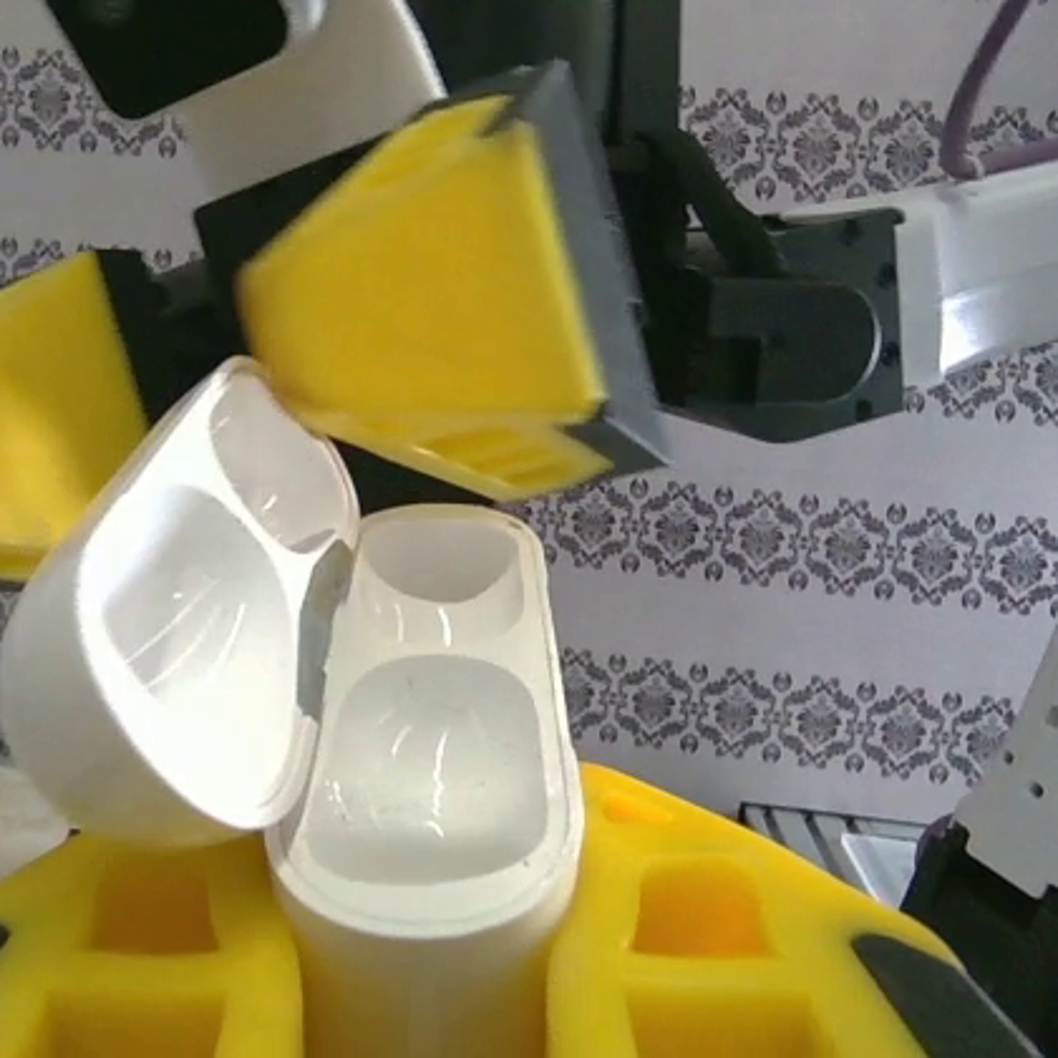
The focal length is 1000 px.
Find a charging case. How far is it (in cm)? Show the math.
Location: (240, 656)
Opposite edges: (105, 493), (558, 919)
Apparent size = √((558 − 105)² + (919 − 493)²) = 622 px
Physical size ≈ 4.0 cm
Distance = focal length × physical size ÷ apparent size = 1000 × 4.0 ÷ 622 = 6.4 cm
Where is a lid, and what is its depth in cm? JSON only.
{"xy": [167, 636], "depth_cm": 6.5}
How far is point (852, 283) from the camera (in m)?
0.265
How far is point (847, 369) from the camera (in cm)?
25.2
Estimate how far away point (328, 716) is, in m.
0.074
